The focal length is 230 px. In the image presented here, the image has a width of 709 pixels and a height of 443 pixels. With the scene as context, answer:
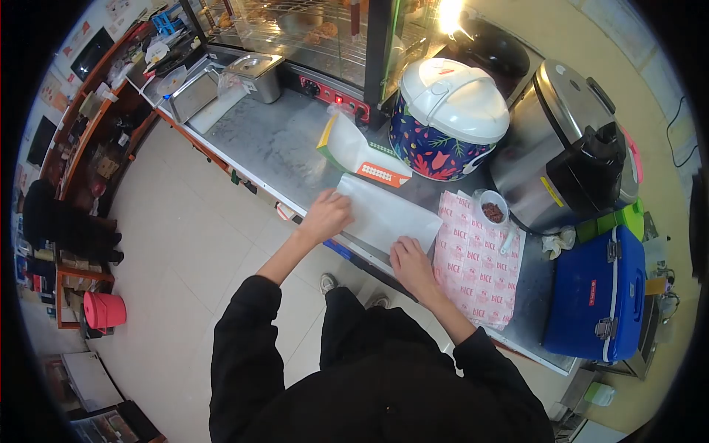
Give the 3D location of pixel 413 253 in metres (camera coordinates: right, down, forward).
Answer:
(0.099, 0.054, 0.418)

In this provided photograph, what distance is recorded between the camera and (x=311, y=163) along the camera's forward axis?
21.64 inches

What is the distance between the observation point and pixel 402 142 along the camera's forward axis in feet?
1.635

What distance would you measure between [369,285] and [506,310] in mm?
963

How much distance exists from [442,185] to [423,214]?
0.145 meters

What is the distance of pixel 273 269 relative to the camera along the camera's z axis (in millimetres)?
367

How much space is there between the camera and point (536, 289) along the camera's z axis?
1.568 feet

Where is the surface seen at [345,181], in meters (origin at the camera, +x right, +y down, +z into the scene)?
(-0.036, -0.100, 0.517)

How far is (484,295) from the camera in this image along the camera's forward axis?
1.508 feet

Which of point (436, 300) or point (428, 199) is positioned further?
point (428, 199)

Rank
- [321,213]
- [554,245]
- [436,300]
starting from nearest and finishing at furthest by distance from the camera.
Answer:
[436,300] → [321,213] → [554,245]

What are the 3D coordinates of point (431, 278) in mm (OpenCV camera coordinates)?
(133, 102, 407)

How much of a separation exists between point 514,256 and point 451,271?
21.4 centimetres

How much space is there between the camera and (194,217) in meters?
1.562

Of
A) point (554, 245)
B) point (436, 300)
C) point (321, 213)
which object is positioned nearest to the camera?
point (436, 300)

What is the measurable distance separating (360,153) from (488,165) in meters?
0.342

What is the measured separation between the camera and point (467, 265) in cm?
48.4

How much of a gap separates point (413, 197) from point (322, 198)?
0.760 ft

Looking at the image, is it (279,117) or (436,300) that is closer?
(436,300)

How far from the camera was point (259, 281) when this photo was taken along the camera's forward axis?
350mm

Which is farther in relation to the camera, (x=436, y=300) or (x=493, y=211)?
(x=493, y=211)

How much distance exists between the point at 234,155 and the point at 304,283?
87.6 cm

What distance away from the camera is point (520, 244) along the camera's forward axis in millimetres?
520
